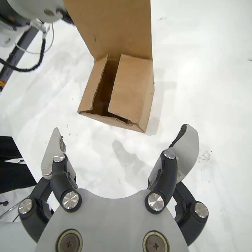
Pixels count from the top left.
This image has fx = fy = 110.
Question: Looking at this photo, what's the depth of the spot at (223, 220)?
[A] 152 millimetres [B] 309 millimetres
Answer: [A] 152 millimetres

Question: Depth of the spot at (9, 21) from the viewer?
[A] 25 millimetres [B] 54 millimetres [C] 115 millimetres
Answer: [C] 115 millimetres

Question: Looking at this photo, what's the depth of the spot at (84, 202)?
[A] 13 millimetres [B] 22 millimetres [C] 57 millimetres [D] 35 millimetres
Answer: [C] 57 millimetres

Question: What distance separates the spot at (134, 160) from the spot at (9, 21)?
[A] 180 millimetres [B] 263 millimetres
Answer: [B] 263 millimetres

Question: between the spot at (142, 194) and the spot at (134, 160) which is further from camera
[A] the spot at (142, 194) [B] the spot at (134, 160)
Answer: [B] the spot at (134, 160)

